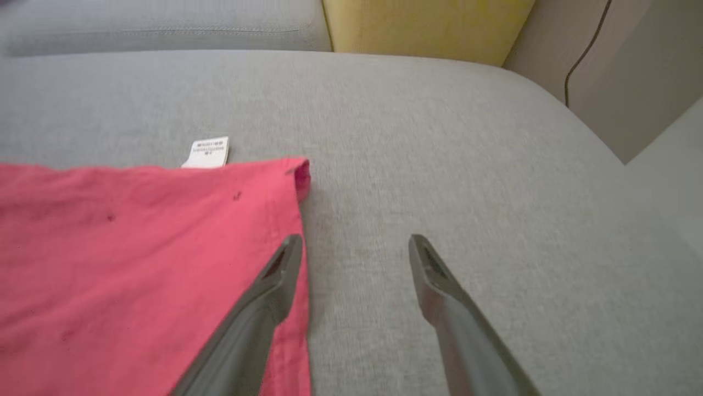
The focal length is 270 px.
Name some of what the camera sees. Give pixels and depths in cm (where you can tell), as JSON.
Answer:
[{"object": "white label", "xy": [207, 151], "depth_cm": 18.8}, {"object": "cable", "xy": [586, 50]}, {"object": "yellow cushion", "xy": [423, 27], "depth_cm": 42.0}]

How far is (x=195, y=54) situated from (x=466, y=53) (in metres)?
0.42

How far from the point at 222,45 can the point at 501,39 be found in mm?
469

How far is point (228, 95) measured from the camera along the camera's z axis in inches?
9.22

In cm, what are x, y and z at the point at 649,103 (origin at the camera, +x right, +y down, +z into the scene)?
(43.6, -17.1, 37.3)

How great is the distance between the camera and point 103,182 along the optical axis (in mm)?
154

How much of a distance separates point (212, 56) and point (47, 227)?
0.23 meters

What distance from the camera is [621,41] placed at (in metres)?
0.31

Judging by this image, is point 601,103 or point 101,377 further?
point 601,103

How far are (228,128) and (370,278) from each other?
0.16 metres

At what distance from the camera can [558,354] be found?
0.15m

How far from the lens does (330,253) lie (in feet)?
0.53

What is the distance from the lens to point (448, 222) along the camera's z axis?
18.3 centimetres

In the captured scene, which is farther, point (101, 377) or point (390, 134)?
point (390, 134)

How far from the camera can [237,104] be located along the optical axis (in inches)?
8.99

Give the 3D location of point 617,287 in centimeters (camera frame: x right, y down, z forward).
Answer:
(17.5, 4.5, 17.2)

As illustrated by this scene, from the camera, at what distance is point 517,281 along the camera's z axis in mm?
166

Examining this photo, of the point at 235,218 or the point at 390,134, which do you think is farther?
the point at 390,134
